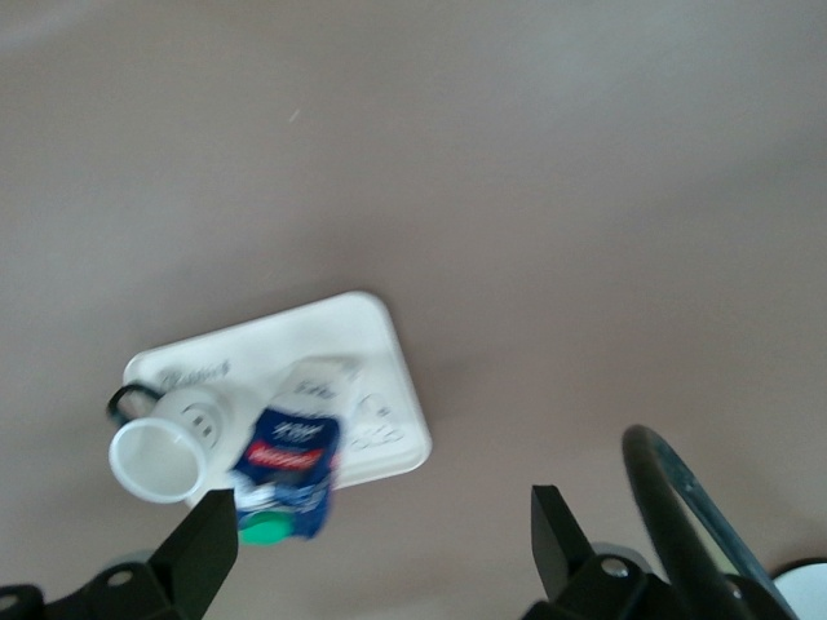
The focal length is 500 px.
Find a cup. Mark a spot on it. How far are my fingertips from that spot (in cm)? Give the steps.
Where the fingertips would meet: pixel (383, 494), depth ≈ 16.4 cm
Cup: pixel (162, 451), depth ≈ 53.3 cm
Ahead = object depth - fingertip depth = 53.3 - 16.4 = 36.9 cm
Right of the fingertips ≈ -26.2 cm
Down from the fingertips ≈ 9.0 cm
Distance = sqrt(ahead^2 + right^2 + down^2) = sqrt(36.9^2 + (-26.2)^2 + 9.0^2) = 46.1 cm
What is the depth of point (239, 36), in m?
0.45
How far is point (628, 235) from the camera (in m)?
0.49
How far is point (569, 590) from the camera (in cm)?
9.7
